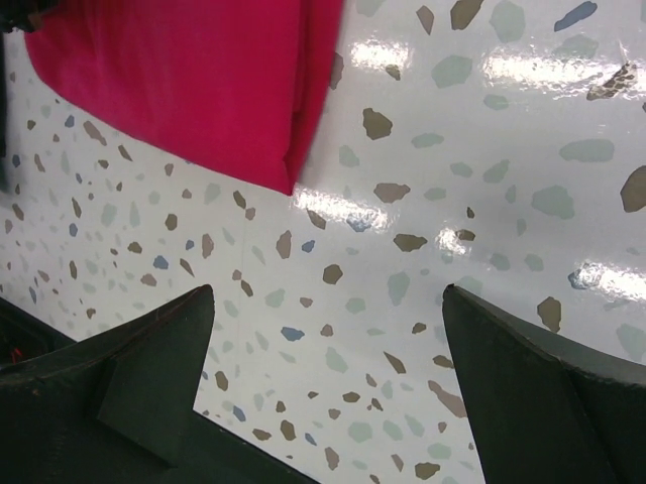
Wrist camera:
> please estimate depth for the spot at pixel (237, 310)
307 millimetres from the camera.
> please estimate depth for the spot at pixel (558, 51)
174 millimetres from the camera.
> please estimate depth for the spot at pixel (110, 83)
269 millimetres from the camera.
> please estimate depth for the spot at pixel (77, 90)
290 millimetres from the camera.
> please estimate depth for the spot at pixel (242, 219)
281 millimetres from the camera.
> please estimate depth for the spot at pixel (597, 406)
63 millimetres from the camera.
